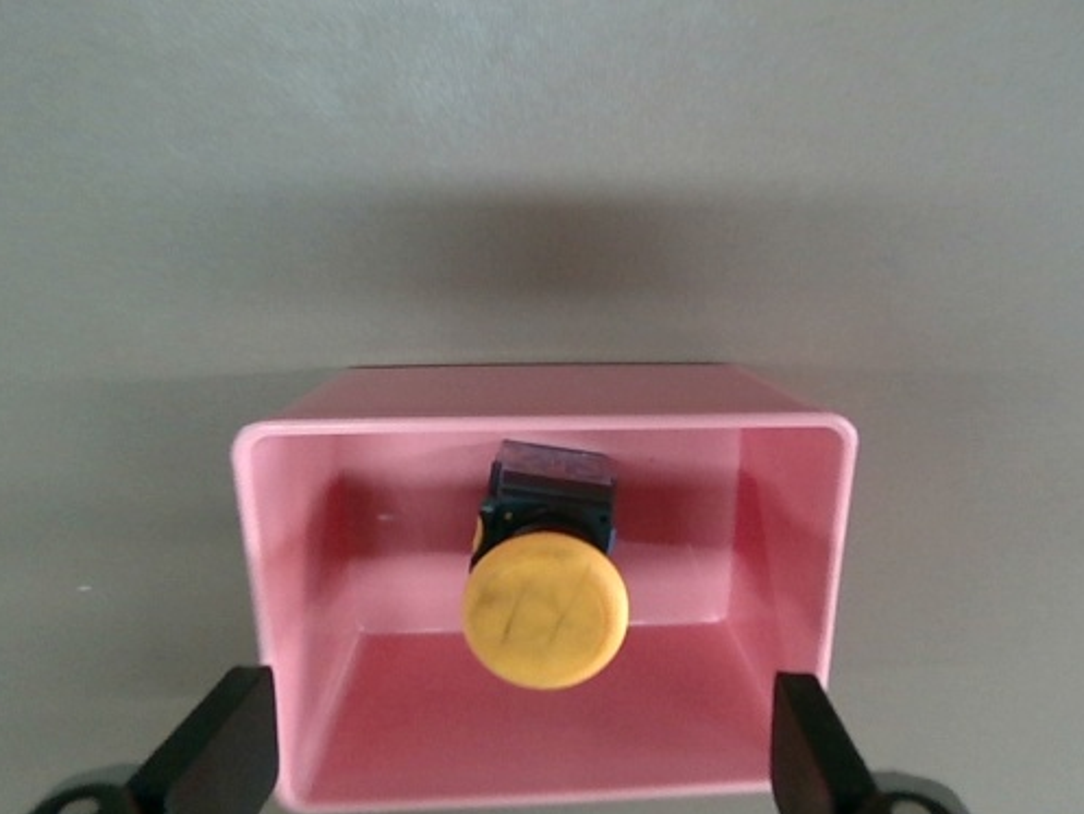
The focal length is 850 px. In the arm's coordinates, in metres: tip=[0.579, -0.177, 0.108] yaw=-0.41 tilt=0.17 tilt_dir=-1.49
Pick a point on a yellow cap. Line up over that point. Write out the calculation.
Yellow cap: pixel (546, 609)
Where the gripper would land: (528, 609)
Offset right in the image ~ 0.004 m
Offset up in the image ~ 0.000 m
Image right, in the arm's axes = (cos(yaw), sin(yaw)) = (cos(-0.41), sin(-0.41)) = (0.917, -0.399)
Image up, in the arm's axes = (-sin(yaw), cos(yaw)) = (0.399, 0.917)
Move = offset right * image right + offset up * image up = 0.004 * (0.917, -0.399) + 0.000 * (0.399, 0.917) = (0.004, -0.002) m
New position = tip + move = (0.579, -0.177) + (0.004, -0.002) = (0.583, -0.179) m
Length of the move = sqrt(0.004**2 + (-0.002)**2) = 0.004 m
Lined up already (within 0.02 m)? 0.004 < 0.02, so yes
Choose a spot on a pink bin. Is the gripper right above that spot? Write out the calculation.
Pink bin: pixel (360, 485)
Where the gripper would land: (528, 609)
Offset right in the image ~ -0.051 m
Offset up in the image ~ 0.001 m
Image right, in the arm's axes = (cos(yaw), sin(yaw)) = (cos(-0.41), sin(-0.41)) = (0.917, -0.399)
Image up, in the arm's axes = (-sin(yaw), cos(yaw)) = (0.399, 0.917)
Move = offset right * image right + offset up * image up = -0.051 * (0.917, -0.399) + 0.001 * (0.399, 0.917) = (-0.046, 0.021) m
New position = tip + move = (0.579, -0.177) + (-0.046, 0.021) = (0.533, -0.156) m
Length of the move = sqrt((-0.046)**2 + 0.021**2) = 0.051 m
Lined up (within 0.02 m)? 0.051 >= 0.02, so no
